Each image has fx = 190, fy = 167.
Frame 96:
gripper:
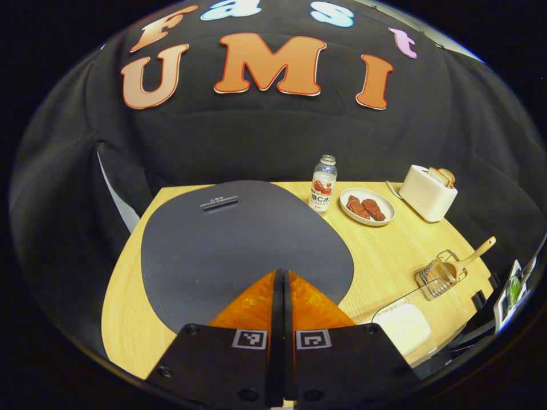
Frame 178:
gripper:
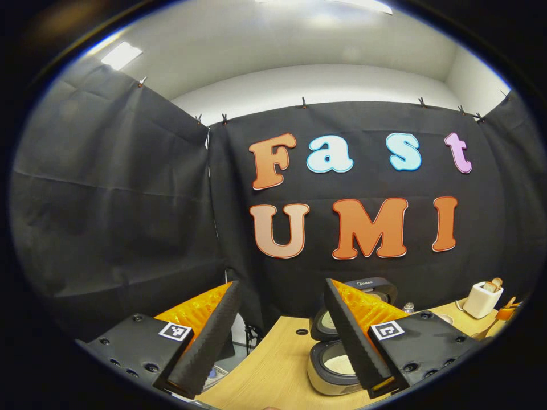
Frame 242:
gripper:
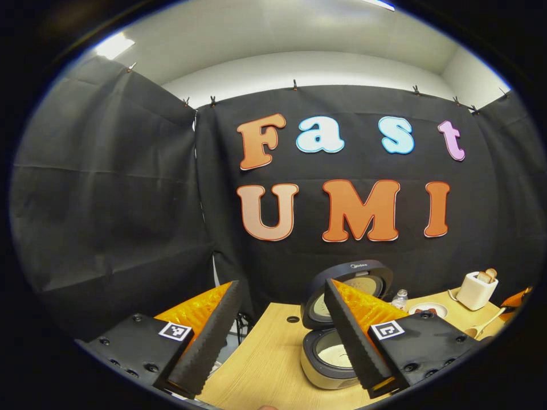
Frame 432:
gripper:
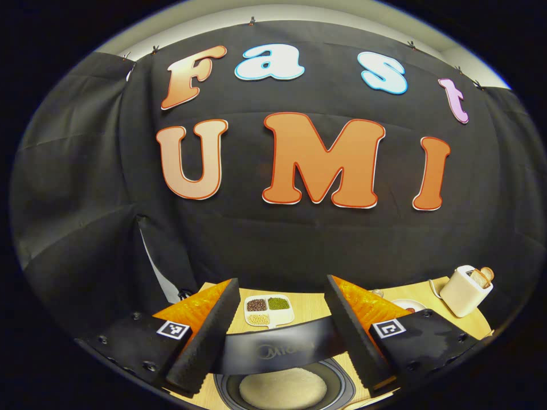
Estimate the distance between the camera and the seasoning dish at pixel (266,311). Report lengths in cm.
Approx. 48.7 cm
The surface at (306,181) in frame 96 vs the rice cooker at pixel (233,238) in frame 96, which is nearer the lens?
The rice cooker at pixel (233,238) in frame 96
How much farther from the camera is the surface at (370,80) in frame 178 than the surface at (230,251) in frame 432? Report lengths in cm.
24.3 cm
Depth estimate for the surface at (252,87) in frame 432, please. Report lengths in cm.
Approx. 44.4 cm
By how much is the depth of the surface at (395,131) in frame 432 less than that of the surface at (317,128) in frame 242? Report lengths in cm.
37.2 cm
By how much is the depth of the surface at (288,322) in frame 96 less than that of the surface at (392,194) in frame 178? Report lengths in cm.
62.6 cm
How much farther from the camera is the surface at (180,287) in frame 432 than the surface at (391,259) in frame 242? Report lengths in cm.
14.9 cm
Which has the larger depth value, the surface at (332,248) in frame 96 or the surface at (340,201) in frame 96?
The surface at (340,201) in frame 96
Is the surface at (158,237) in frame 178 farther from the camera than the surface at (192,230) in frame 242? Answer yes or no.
No
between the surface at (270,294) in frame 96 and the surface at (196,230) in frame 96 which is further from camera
The surface at (196,230) in frame 96
